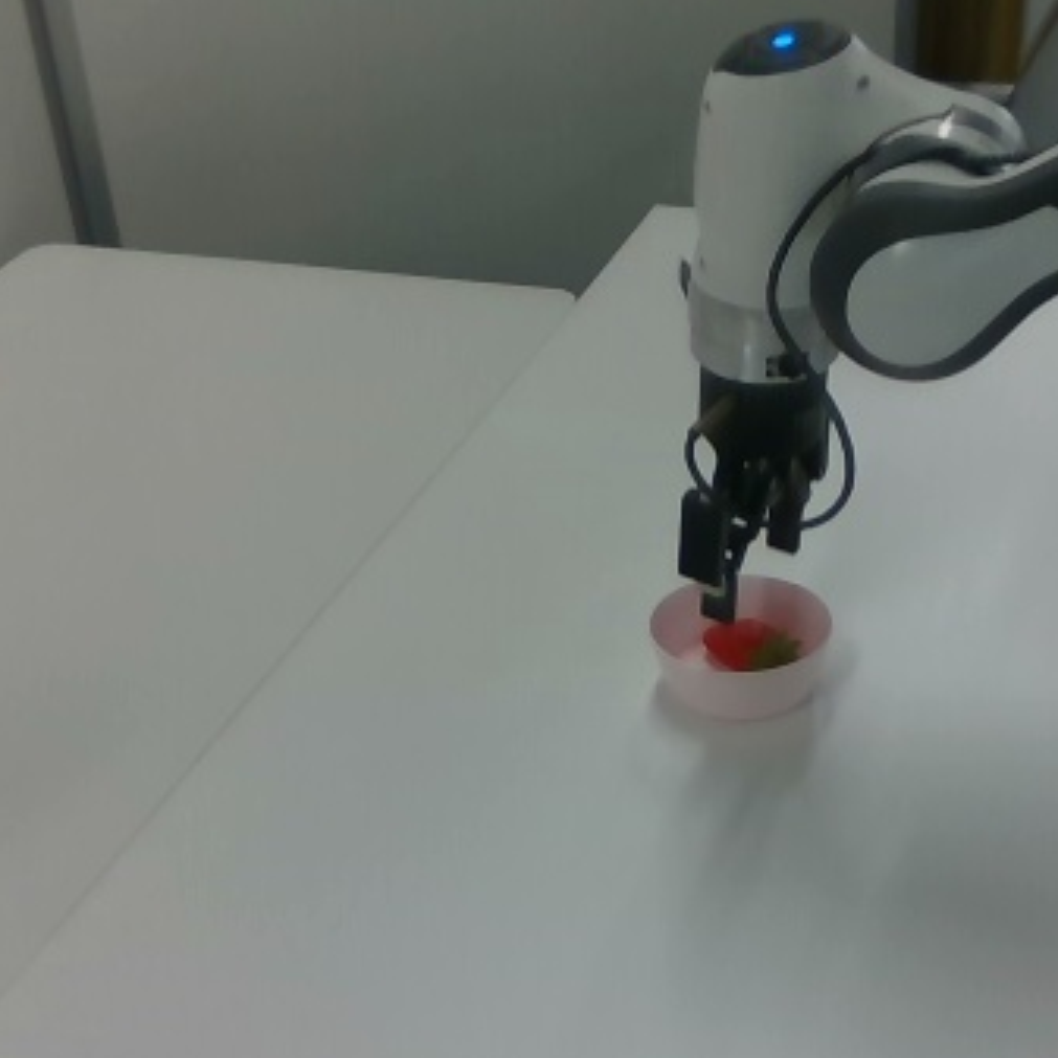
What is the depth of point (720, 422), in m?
1.105
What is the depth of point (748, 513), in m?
1.146
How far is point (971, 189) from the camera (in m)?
0.907
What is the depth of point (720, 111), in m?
0.982
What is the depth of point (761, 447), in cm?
110.3
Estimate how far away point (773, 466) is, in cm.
114.7
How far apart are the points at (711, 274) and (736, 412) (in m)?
0.086
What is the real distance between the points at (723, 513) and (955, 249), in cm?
24.3
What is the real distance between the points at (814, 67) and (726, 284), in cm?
12.5
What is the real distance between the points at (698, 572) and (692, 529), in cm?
3.1
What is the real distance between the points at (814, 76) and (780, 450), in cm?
22.1
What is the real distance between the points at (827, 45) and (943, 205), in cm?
12.5
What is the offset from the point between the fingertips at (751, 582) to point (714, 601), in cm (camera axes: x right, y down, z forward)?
-2.8, 1.5, -4.6
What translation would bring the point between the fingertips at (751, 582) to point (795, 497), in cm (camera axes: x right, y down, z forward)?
2.6, -5.2, -1.5
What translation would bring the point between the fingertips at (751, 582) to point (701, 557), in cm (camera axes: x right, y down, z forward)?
-3.7, -1.1, -5.8
